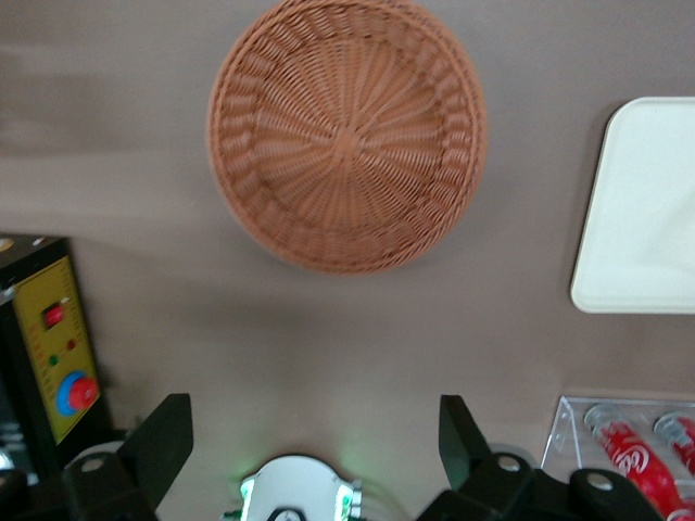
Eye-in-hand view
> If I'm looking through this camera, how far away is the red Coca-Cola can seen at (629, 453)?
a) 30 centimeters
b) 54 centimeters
b)
